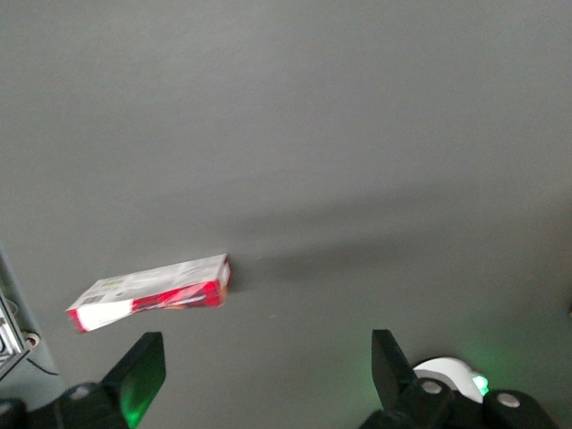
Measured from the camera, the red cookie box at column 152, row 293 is 0.492 meters away.
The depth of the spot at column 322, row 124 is 0.529 meters.
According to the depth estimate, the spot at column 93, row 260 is 0.574 meters from the camera.
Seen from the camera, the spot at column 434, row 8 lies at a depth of 0.492 meters.
